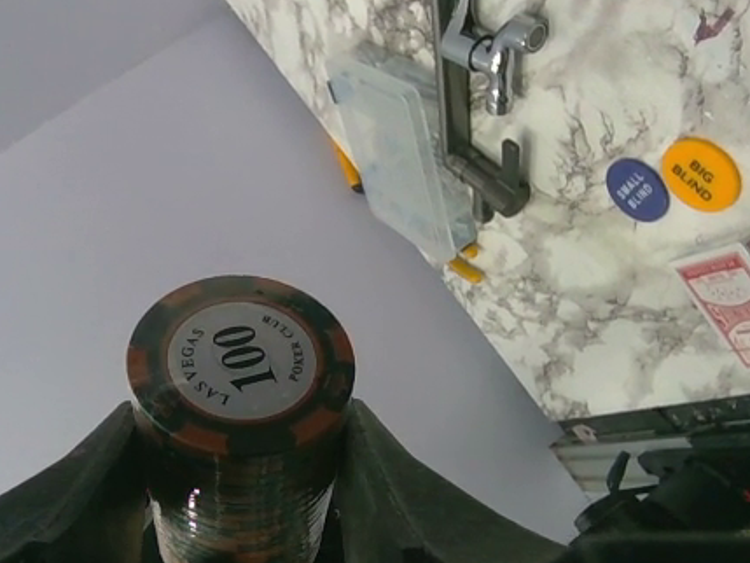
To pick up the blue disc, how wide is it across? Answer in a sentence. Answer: The breadth of the blue disc is about 49 mm.
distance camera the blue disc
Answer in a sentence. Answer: The camera sees the blue disc at a depth of 457 mm.
